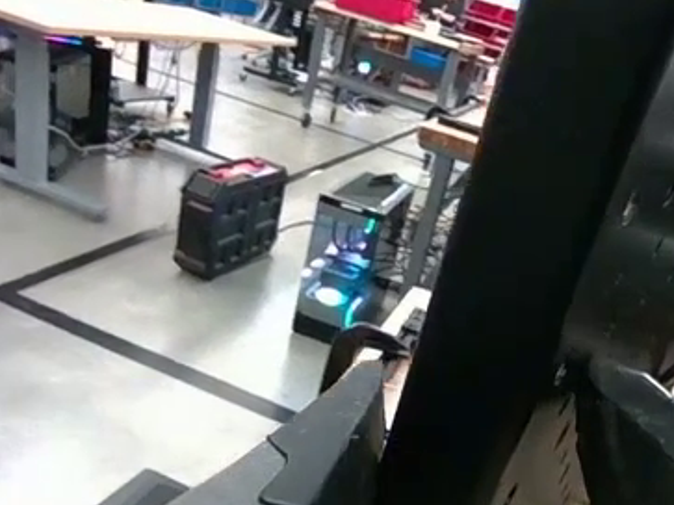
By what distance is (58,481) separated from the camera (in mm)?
1388

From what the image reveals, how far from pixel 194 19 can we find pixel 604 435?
3453 millimetres

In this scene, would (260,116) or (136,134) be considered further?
(260,116)

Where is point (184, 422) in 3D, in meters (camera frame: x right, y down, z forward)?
(-0.389, 0.445, 1.623)

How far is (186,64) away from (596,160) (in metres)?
4.476

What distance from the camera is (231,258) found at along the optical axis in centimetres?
235.4

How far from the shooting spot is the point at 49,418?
5.088ft

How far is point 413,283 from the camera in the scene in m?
1.960

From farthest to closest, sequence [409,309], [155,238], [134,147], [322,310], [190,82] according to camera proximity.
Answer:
[190,82], [134,147], [155,238], [322,310], [409,309]

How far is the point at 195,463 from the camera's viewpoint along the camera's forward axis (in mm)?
1504

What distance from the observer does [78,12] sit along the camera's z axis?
259.1 cm

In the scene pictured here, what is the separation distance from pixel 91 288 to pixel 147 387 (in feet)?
1.796

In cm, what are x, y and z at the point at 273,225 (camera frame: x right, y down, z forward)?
(-24.5, -10.7, 253.6)

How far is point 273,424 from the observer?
1.673 m

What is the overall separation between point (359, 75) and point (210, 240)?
2.735 meters

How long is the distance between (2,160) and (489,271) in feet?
10.256

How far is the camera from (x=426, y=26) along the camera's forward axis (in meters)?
3.729

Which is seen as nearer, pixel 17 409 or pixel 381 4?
pixel 17 409

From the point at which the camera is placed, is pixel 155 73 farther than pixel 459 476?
Yes

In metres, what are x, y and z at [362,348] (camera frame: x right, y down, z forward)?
(0.030, 0.103, 0.650)

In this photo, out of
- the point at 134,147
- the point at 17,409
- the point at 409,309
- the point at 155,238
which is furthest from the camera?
the point at 134,147

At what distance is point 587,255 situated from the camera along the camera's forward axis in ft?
0.254

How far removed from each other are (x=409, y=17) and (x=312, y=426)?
3898mm
